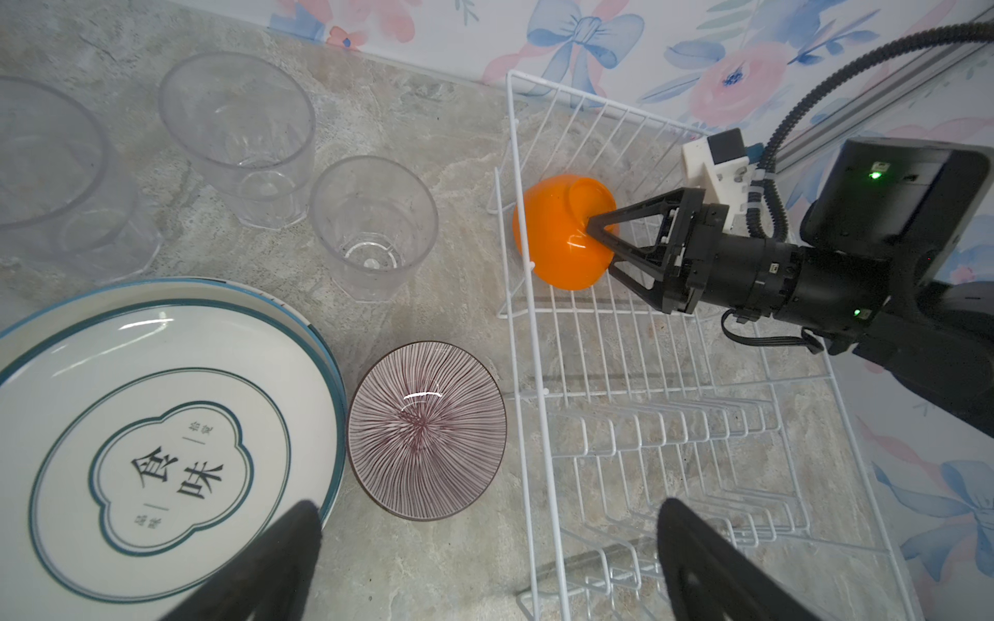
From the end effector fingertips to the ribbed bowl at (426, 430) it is 20.5 centimetres.
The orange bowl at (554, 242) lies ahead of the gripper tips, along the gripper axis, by 24.9 centimetres.
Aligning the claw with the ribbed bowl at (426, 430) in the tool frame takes 5.0 centimetres left and 11.9 centimetres down.
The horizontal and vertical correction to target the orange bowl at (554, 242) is 6.3 centimetres right and 0.5 centimetres up.
